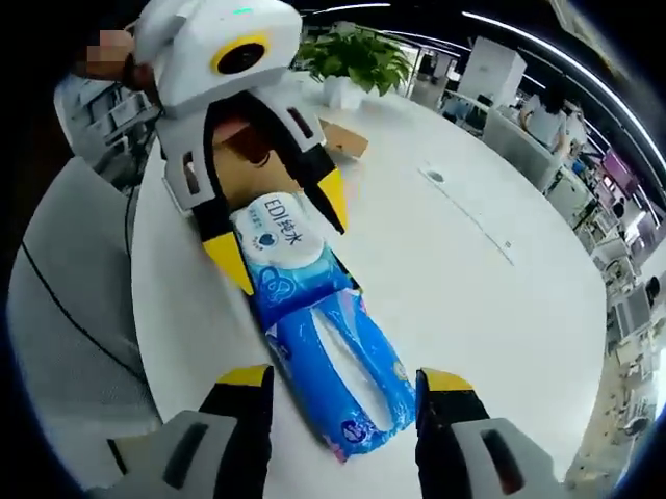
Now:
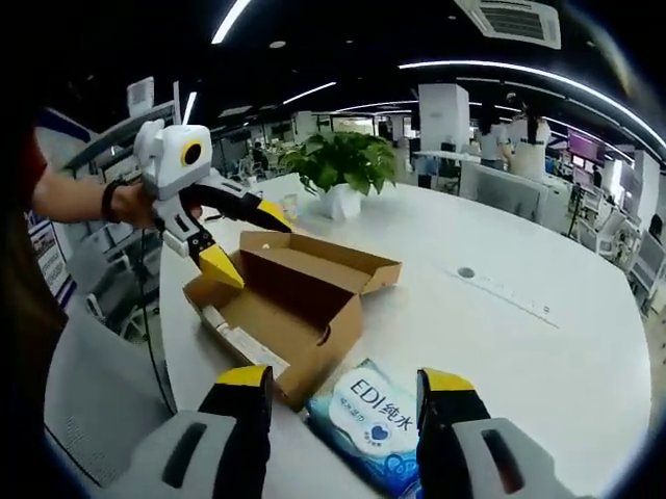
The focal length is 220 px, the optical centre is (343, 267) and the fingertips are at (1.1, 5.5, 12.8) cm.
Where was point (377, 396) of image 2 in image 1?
[282, 212]
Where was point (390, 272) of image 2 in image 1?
[352, 142]
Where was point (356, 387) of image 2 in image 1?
[269, 203]
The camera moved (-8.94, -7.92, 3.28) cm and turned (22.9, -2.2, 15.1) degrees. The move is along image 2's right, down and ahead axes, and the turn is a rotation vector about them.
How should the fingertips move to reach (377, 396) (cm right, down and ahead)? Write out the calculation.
Same point in image 1: (282, 212)
Lens distortion: too large to triangulate
Depth by eye ≈ 18.8 cm
Right of the camera ≈ 3.3 cm
Down from the camera ≈ 12.7 cm
From the fingertips = (right, down, depth) − fingertips = (3.3, 12.7, 18.8) − (1.1, 5.5, 12.8) = (2.2, 7.2, 6.0) cm
Is that point where the fingertips would close? no
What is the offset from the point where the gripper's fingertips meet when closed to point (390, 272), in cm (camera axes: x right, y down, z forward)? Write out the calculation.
Same point in image 1: (352, 142)
Lens distortion: too large to triangulate
Depth by eye ≈ 34.9 cm
Right of the camera = (x − centre x) × depth ÷ focal length = (390 − 343) × 34.9 ÷ 220 = 7.5 cm
Down from the camera = (y − centre y) × depth ÷ focal length = (272 − 267) × 34.9 ÷ 220 = 0.8 cm
From the fingertips = (right, down, depth) − fingertips = (7.5, 0.8, 34.9) − (1.1, 5.5, 12.8) = (6.4, -4.7, 22.1) cm
Is that point where the fingertips would close? no
